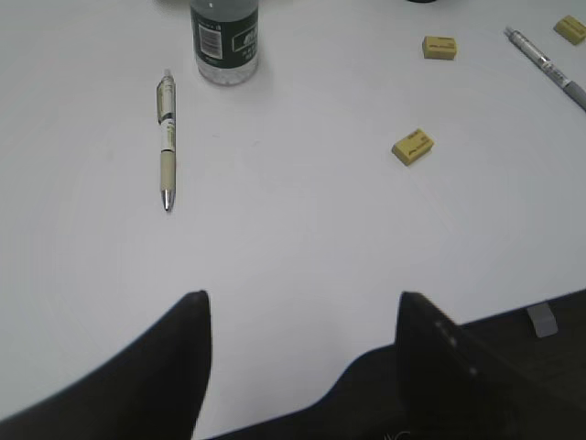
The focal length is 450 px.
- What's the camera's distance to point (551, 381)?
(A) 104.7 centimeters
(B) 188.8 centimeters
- (A) 104.7 centimeters
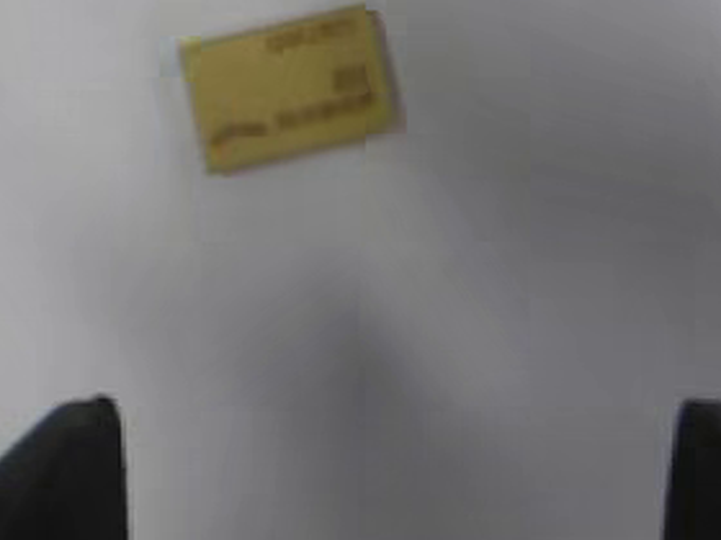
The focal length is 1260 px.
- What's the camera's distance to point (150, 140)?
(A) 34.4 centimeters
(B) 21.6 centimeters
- (B) 21.6 centimeters
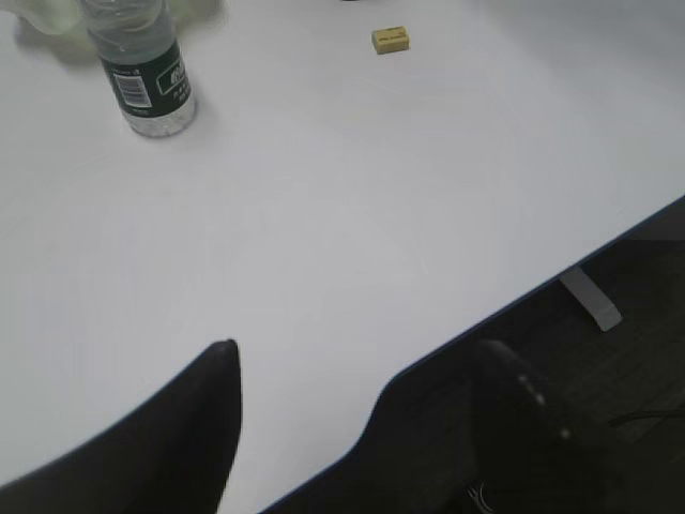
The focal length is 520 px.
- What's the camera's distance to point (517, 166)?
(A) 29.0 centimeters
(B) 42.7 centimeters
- (B) 42.7 centimeters
